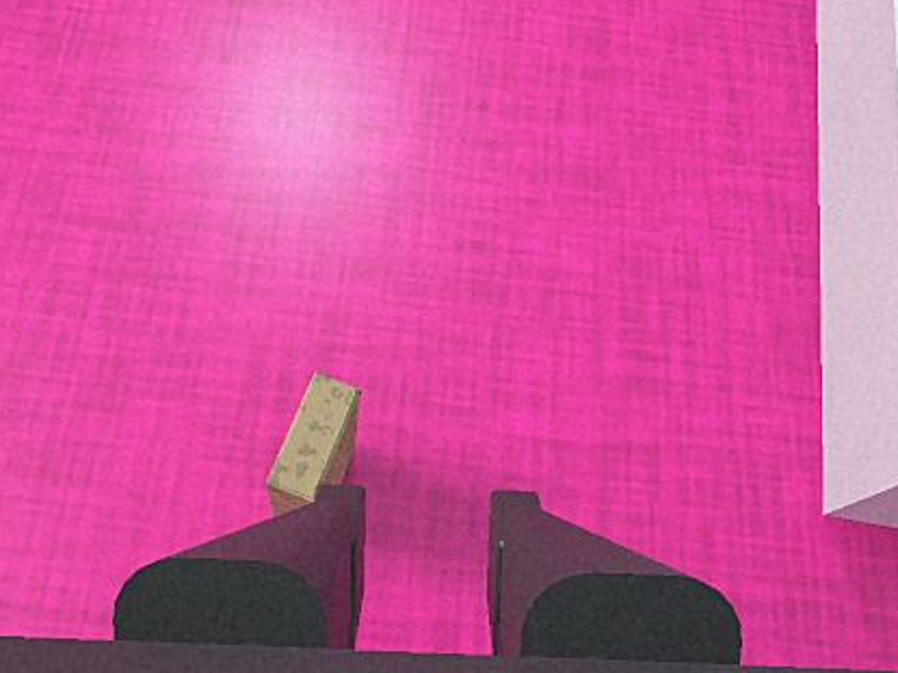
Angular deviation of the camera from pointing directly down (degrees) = 22
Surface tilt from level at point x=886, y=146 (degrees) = 90
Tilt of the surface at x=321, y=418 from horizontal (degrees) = 0
